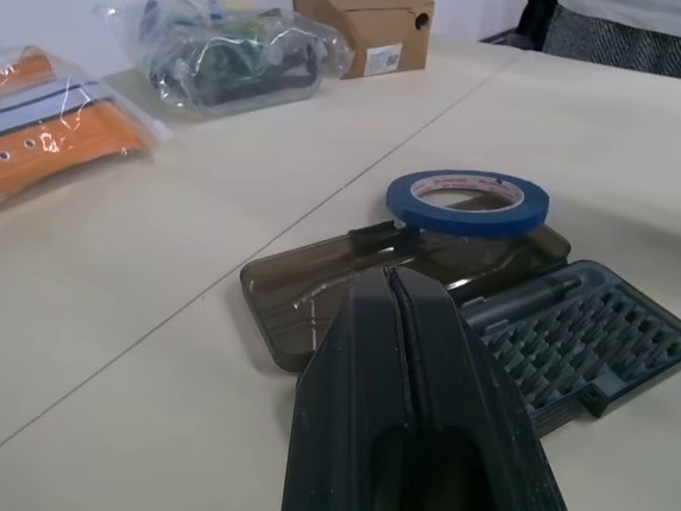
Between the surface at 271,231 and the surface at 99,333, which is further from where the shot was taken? surface at 271,231
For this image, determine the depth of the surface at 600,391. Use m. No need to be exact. 0.21
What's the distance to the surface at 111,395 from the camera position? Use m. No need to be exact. 0.22
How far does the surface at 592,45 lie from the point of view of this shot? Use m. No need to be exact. 0.79
